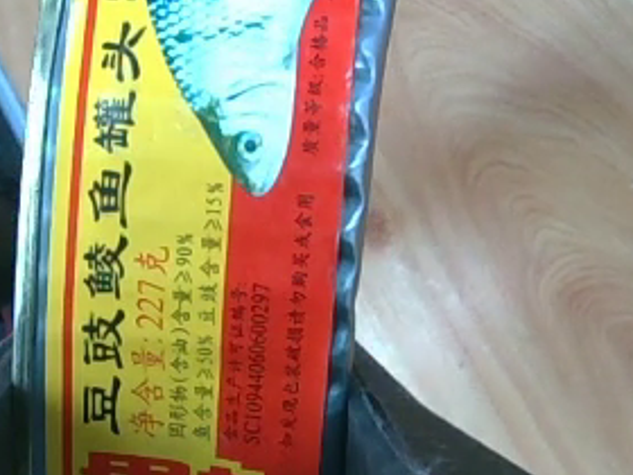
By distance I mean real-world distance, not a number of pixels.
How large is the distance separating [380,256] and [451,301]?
1.27 inches

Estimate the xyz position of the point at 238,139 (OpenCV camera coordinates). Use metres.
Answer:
(-0.010, -0.012, 0.110)

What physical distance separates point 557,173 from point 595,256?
32 millimetres

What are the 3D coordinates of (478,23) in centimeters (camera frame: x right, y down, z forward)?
(6.0, -8.0, 33.7)

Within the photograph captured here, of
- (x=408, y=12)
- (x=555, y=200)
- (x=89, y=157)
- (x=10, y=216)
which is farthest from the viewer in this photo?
(x=10, y=216)

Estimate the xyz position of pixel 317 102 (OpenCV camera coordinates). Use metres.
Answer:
(0.000, -0.017, 0.111)

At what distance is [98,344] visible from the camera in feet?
0.37

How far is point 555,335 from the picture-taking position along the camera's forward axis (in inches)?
12.74

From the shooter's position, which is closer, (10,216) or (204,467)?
(204,467)

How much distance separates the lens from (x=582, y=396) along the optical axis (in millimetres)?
319

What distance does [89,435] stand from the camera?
0.381ft

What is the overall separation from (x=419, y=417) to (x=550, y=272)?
0.23m

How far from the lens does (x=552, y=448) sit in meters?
0.32

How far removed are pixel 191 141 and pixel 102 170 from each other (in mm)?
12

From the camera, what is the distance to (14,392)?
11.6 centimetres

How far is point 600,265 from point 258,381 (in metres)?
0.23

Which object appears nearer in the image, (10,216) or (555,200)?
(555,200)

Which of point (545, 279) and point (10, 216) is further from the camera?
point (10, 216)

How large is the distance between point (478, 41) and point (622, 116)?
59mm

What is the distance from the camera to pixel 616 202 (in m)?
0.32

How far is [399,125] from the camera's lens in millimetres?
348

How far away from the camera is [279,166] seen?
0.11 metres

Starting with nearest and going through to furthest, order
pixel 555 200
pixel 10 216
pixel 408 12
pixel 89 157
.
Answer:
pixel 89 157 < pixel 555 200 < pixel 408 12 < pixel 10 216
